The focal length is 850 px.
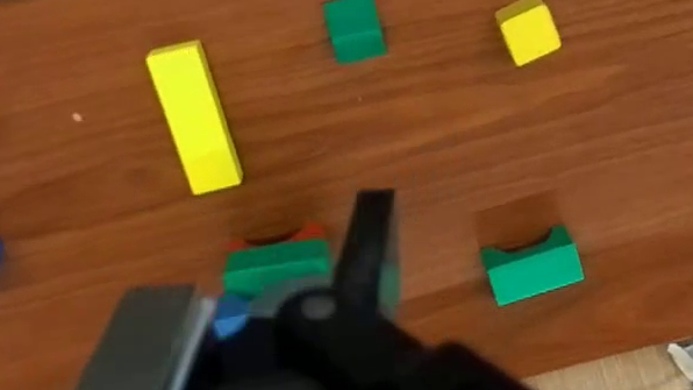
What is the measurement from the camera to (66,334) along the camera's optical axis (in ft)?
1.99

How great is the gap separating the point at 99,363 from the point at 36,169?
471mm

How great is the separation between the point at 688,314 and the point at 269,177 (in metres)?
0.32

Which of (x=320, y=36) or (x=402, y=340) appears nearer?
(x=402, y=340)

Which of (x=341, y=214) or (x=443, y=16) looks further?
(x=341, y=214)

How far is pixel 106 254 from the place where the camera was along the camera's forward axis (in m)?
0.58

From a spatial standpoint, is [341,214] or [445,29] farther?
[341,214]

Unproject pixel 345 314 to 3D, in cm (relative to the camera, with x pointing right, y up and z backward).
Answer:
(0.0, -1.6, -11.5)

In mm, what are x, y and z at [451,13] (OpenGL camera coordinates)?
(63, 110, -506)

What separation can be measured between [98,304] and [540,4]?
0.34 m

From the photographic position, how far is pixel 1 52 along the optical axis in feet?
1.71

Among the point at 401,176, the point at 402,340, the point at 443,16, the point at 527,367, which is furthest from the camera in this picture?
the point at 527,367

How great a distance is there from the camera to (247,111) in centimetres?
53.5

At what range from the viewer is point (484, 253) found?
579 mm

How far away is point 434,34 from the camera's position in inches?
20.17

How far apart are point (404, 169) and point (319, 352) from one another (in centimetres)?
44.6

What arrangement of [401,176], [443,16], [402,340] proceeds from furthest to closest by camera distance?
[401,176], [443,16], [402,340]

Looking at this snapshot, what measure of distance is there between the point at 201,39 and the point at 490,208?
8.37 inches

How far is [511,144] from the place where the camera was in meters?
0.55

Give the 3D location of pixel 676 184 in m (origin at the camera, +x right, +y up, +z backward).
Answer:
(0.225, 0.006, -0.559)

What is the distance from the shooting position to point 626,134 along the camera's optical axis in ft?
1.78

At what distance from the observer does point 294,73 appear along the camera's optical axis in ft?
1.72

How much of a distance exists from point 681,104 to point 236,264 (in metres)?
0.30
